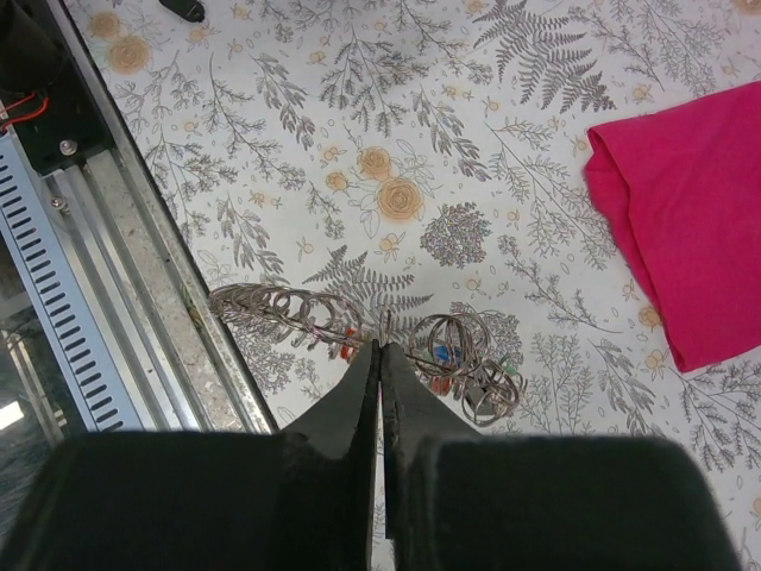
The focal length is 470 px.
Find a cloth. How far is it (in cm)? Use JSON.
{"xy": [672, 173], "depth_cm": 40.0}
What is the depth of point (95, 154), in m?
0.413
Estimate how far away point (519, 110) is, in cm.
42.9
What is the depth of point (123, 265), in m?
0.396
